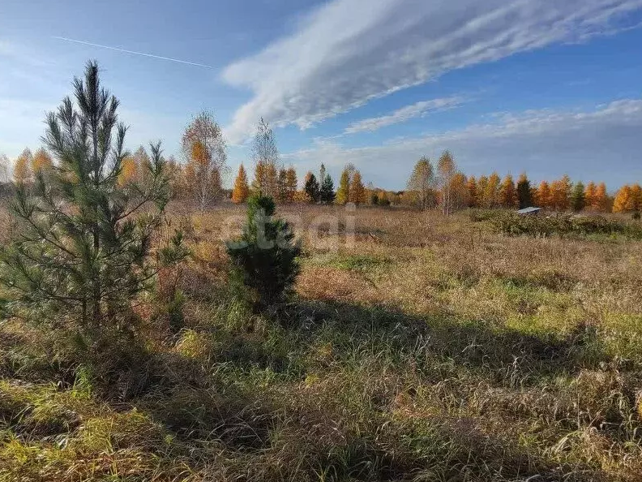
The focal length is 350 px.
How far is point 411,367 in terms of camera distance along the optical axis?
3827 millimetres

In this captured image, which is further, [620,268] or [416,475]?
[620,268]

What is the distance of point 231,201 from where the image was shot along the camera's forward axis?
35.7 meters

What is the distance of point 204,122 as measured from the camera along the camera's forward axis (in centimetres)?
1787

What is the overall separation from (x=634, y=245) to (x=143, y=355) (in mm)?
15113

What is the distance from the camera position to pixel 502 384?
3.81m

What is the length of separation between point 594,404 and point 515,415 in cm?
73

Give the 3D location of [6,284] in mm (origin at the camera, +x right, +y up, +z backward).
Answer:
(-2783, -383, -2887)

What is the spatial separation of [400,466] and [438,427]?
42cm

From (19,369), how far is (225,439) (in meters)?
2.17

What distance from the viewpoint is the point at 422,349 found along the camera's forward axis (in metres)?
4.29

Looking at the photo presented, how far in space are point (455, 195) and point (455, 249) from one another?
83.7 ft

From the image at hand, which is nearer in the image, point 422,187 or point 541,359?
point 541,359

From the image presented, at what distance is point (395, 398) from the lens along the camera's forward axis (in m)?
3.22

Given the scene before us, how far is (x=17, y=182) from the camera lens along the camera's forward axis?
9.26ft

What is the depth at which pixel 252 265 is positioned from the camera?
16.6 ft

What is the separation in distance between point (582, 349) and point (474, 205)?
41.2 meters

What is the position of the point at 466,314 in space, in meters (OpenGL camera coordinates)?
(2.11, -1.07, -5.46)

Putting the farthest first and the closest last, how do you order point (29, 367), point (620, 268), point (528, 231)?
point (528, 231)
point (620, 268)
point (29, 367)

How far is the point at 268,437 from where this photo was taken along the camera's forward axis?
8.24ft

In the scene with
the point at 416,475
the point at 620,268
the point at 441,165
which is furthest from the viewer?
the point at 441,165

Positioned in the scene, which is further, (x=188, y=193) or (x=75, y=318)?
(x=188, y=193)

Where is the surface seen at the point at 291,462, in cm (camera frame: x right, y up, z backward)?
(-20, -140, -226)
